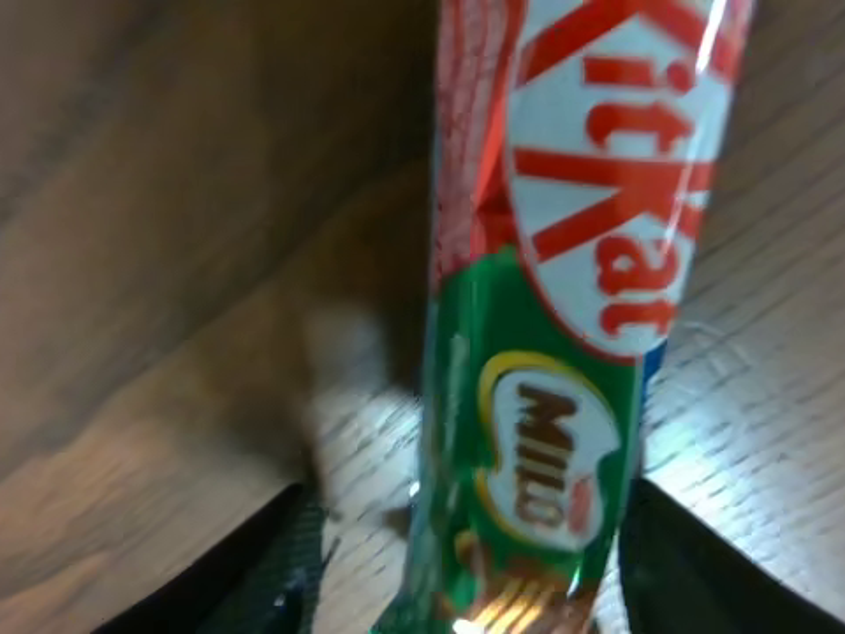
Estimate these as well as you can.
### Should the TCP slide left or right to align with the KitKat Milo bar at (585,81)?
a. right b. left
a

